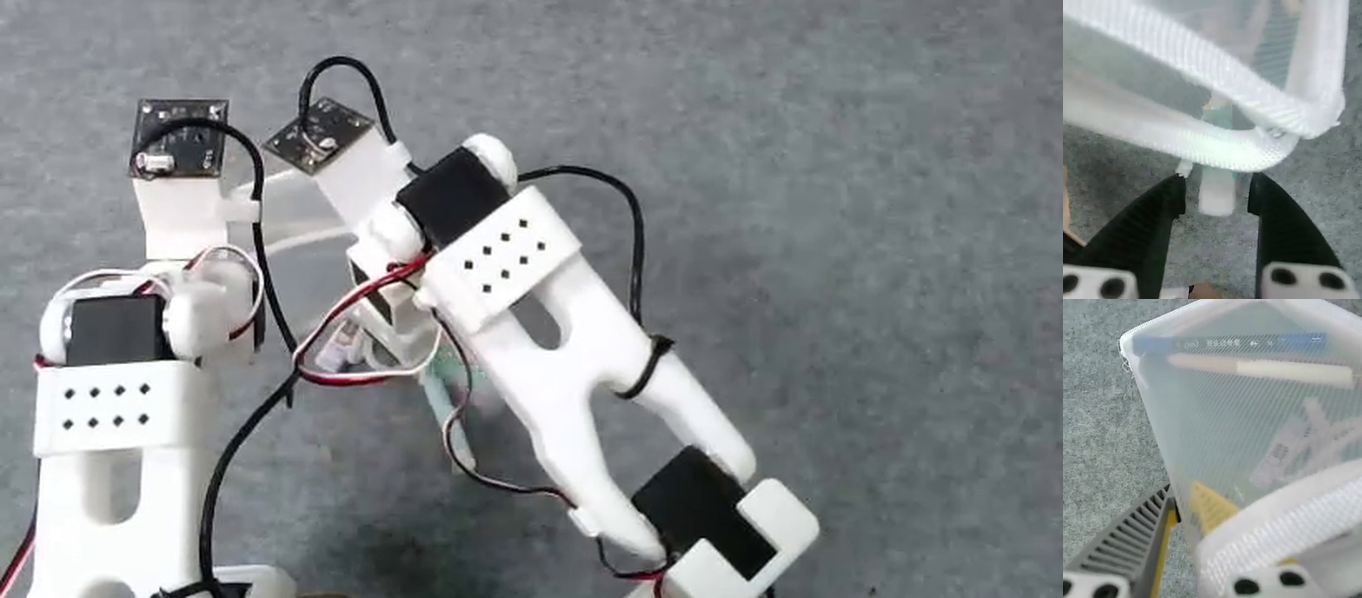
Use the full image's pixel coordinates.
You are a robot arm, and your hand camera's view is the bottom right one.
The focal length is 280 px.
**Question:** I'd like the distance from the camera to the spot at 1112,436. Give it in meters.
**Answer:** 0.283 meters.

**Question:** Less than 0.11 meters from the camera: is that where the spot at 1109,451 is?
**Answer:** No.

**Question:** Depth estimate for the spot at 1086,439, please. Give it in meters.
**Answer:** 0.287 meters.

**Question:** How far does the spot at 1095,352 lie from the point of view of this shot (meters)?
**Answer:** 0.296 meters.

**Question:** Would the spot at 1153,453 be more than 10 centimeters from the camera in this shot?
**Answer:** Yes.

